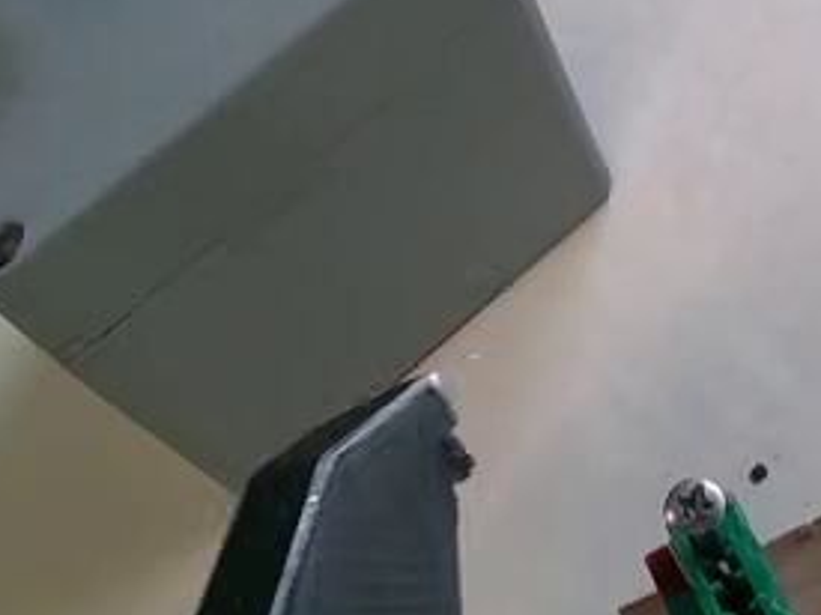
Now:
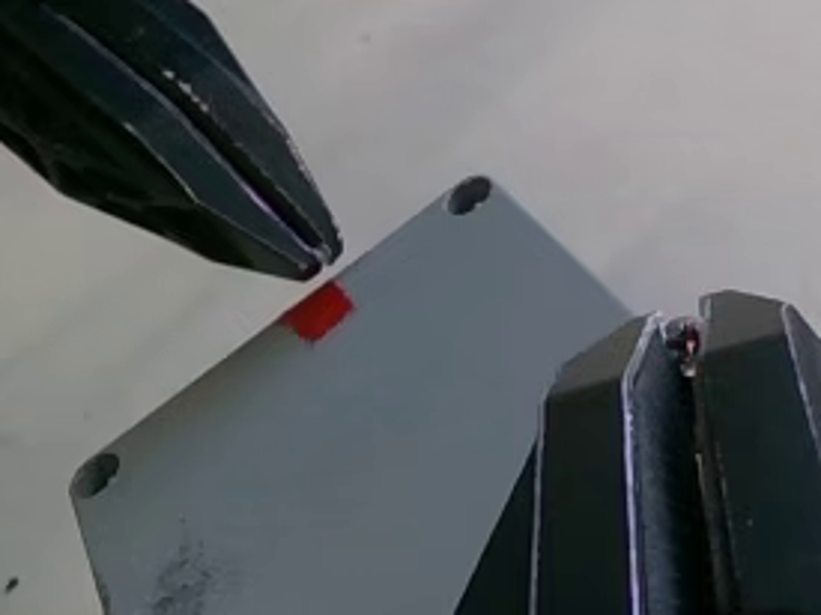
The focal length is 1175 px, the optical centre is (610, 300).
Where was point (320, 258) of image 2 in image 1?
moved
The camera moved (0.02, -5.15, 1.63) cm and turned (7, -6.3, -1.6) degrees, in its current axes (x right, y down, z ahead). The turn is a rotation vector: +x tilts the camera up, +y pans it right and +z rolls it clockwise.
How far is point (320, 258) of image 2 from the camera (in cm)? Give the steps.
Match in image 1: it moved, so can't triangulate
Depth ≈ 17.4 cm
